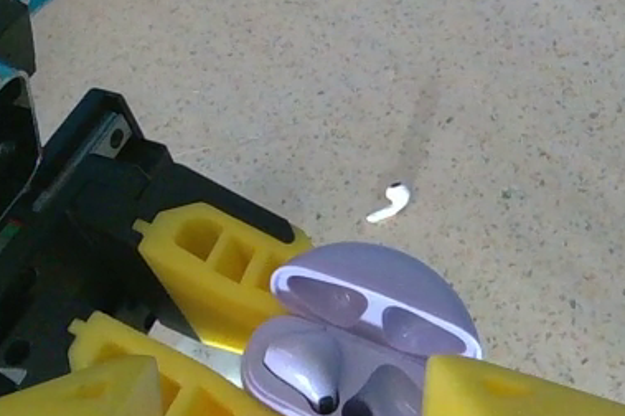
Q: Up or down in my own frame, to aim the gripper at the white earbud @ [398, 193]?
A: The gripper should go down.
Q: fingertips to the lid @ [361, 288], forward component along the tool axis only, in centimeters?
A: The lid @ [361, 288] is 4.5 centimeters ahead.
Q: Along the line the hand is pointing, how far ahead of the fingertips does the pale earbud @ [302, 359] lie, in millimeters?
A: About 40 millimeters along the axis.
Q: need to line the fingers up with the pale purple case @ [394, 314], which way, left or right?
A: right
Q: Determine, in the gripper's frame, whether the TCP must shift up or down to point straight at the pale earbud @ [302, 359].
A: It's down in the gripper's frame.
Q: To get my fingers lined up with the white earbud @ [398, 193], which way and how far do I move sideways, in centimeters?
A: Best guess: 6.8 centimeters right.
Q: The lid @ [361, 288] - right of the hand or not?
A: Yep
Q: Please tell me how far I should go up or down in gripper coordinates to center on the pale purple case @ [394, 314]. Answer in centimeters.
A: You'd move 2.6 centimeters down.
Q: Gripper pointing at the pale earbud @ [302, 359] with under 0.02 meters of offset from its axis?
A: Nope
